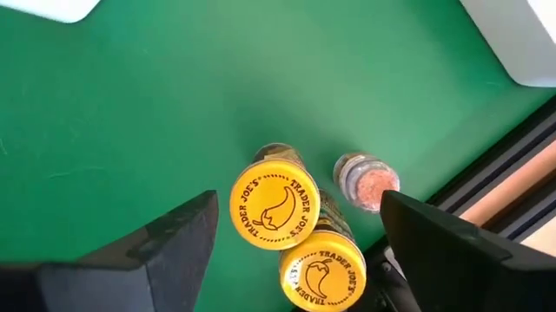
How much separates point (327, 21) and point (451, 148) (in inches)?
6.27

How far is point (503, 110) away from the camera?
246mm

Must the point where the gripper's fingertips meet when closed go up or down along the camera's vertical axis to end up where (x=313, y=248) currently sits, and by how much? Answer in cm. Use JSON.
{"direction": "down", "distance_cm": 3.1}

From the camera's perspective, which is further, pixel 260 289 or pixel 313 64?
pixel 260 289

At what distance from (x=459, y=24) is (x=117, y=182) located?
0.342m

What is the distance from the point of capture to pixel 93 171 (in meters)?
0.270

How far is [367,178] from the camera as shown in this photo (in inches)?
7.81

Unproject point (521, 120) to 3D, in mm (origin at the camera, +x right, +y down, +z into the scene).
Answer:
(217, -30, 247)

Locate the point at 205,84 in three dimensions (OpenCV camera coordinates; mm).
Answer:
(-65, -63, 255)

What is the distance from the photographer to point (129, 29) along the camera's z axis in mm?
252

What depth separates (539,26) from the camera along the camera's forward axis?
0.191 meters

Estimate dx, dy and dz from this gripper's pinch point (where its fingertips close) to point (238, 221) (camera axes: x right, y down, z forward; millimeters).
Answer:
(-30, 15, 30)

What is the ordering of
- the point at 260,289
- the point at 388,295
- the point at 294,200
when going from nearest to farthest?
the point at 294,200 → the point at 388,295 → the point at 260,289

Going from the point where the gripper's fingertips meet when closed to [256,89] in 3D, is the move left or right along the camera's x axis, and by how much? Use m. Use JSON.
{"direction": "left", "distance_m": 0.029}

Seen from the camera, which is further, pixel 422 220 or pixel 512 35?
pixel 512 35

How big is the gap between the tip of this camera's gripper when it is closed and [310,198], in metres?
0.029

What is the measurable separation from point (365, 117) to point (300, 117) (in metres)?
0.058

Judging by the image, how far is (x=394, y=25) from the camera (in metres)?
0.241

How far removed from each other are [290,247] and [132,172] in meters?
0.195

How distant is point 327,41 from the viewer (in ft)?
0.805

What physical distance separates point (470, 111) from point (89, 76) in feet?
1.139

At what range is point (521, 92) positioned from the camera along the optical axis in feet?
0.800

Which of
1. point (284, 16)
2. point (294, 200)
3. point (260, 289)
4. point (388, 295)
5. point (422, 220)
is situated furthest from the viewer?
point (260, 289)

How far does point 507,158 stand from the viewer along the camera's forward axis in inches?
9.46

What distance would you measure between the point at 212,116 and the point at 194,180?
2.49 inches

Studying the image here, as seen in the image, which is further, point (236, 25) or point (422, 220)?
point (236, 25)

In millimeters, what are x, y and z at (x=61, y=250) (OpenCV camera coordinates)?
(-218, 98, 282)
